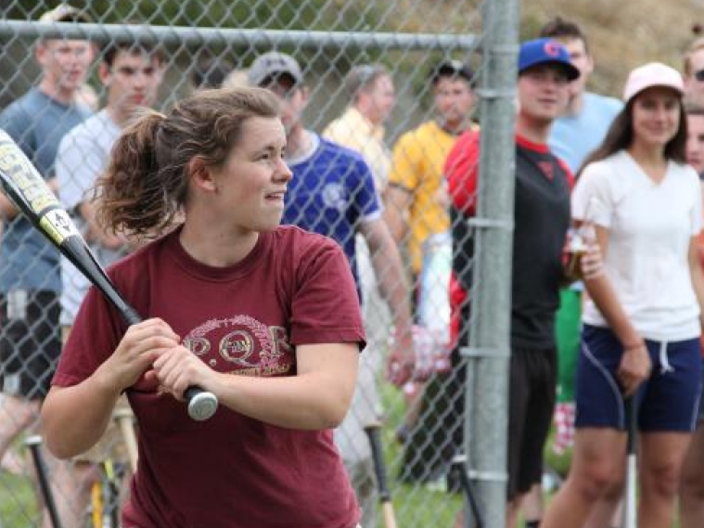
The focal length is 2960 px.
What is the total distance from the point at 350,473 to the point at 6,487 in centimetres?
211

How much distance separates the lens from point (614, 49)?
32.7 metres

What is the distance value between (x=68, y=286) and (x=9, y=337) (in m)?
0.28

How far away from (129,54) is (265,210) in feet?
14.4

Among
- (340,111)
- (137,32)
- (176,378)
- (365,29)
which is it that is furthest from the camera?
(340,111)

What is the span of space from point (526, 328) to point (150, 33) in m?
2.35

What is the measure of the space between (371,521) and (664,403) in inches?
52.3

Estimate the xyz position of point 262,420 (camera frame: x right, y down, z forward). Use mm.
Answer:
(-181, 319, 6014)

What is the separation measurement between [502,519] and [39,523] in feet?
5.88

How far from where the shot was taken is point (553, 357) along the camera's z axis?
11.0m

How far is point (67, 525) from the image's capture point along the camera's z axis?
34.1ft

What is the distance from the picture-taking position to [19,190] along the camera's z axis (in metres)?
6.48

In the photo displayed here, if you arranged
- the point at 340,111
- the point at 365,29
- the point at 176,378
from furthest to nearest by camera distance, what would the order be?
1. the point at 340,111
2. the point at 365,29
3. the point at 176,378

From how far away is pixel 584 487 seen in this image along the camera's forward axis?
10.9 m

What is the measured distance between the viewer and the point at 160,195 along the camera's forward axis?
6539 millimetres

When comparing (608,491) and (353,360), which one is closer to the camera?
(353,360)

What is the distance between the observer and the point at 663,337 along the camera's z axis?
10982 millimetres

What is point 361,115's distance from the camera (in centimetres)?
1367

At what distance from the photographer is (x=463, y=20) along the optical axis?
70.6ft

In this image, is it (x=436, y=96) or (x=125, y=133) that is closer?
(x=125, y=133)

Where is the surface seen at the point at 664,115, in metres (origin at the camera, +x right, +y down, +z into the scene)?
(1.18, -0.56, 11.15)

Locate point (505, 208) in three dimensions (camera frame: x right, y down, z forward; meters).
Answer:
(0.50, -0.18, 9.70)
